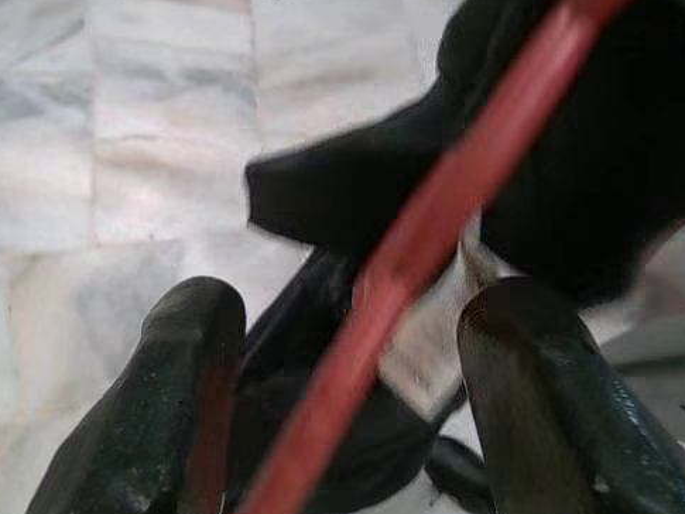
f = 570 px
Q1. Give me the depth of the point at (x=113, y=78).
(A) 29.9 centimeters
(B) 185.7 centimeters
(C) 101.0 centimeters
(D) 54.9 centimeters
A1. (C) 101.0 centimeters

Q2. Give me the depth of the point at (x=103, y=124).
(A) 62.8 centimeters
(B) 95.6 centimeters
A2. (B) 95.6 centimeters

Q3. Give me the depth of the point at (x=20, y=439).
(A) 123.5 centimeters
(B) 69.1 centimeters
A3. (B) 69.1 centimeters

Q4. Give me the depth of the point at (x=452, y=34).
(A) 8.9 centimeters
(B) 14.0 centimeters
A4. (B) 14.0 centimeters

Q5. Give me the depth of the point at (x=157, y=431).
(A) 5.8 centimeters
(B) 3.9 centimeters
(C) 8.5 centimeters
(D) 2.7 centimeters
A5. (A) 5.8 centimeters

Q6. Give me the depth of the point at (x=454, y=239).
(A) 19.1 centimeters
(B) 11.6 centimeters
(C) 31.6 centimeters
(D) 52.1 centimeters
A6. (B) 11.6 centimeters

